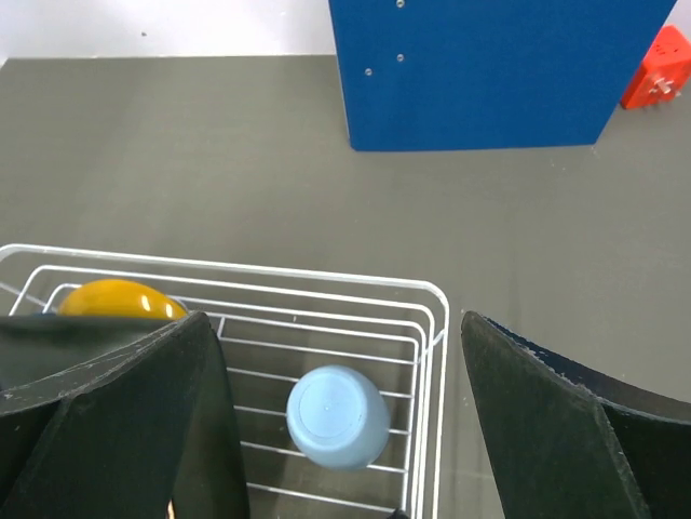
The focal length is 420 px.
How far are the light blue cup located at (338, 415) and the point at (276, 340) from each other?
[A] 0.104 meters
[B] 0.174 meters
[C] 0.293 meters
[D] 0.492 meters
B
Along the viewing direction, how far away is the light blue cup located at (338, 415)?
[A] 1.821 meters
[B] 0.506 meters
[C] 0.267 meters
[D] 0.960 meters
C
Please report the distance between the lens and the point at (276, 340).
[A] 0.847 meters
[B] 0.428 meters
B
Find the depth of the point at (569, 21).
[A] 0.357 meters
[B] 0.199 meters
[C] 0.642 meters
A
